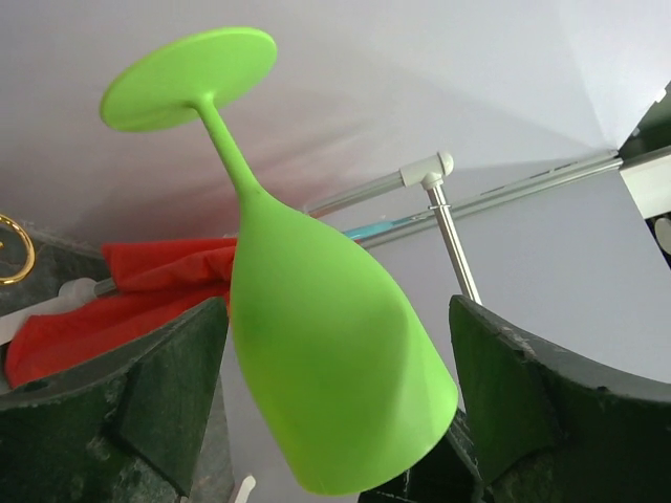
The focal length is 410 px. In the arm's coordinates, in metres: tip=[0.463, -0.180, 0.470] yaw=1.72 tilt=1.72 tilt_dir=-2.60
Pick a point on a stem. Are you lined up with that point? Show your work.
Stem: at (243, 178)
Where the gripper would land if it went straight down: (335, 303)
Gap right in the image ≈ -0.046 m
Gap up in the image ≈ 0.041 m
Image right, in the arm's axes = (cos(yaw), sin(yaw)) = (cos(1.72), sin(1.72)) = (-0.149, 0.989)
Image up, in the arm's axes = (-sin(yaw), cos(yaw)) = (-0.989, -0.149)
Move = gap right * image right + gap up * image up = -0.046 * (-0.149, 0.989) + 0.041 * (-0.989, -0.149) = (-0.034, -0.052) m
Goal = tip + move = (0.463, -0.180) + (-0.034, -0.052) = (0.429, -0.232) m
Length of the move = sqrt((-0.034)^2 + (-0.052)^2) = 0.062 m
Lined up (within 0.02 m)? 0.062 >= 0.02, so no
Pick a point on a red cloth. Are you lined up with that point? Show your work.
Red cloth: at (164, 278)
Where the gripper would land if it went straight down: (335, 303)
Gap right in the image ≈ 0.055 m, ignoring height (the point only appears left of the landing spot because of the viewpoint)
Gap up in the image ≈ 0.244 m
Image right, in the arm's axes = (cos(yaw), sin(yaw)) = (cos(1.72), sin(1.72)) = (-0.149, 0.989)
Image up, in the arm's axes = (-sin(yaw), cos(yaw)) = (-0.989, -0.149)
Move = gap right * image right + gap up * image up = 0.055 * (-0.149, 0.989) + 0.244 * (-0.989, -0.149) = (-0.250, 0.018) m
Goal = tip + move = (0.463, -0.180) + (-0.250, 0.018) = (0.213, -0.162) m
Length of the move = sqrt((-0.250)^2 + 0.018^2) = 0.251 m
Lined up (within 0.02 m)? 0.251 >= 0.02, so no
